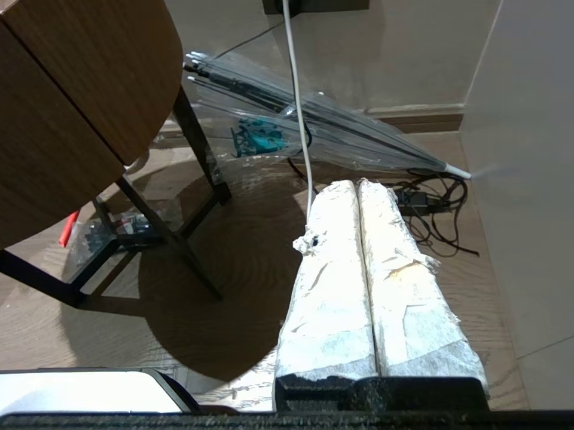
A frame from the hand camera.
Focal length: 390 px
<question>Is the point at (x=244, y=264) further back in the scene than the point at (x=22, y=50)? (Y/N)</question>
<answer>Y.</answer>
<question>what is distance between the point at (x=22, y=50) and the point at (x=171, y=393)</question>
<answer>35.8cm.</answer>
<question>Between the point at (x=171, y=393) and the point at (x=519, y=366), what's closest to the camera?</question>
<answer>The point at (x=171, y=393).</answer>
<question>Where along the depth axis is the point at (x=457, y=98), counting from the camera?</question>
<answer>81.0cm.</answer>
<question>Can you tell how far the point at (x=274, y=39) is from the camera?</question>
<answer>70.1cm.</answer>
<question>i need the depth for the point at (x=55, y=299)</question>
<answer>79.4cm.</answer>
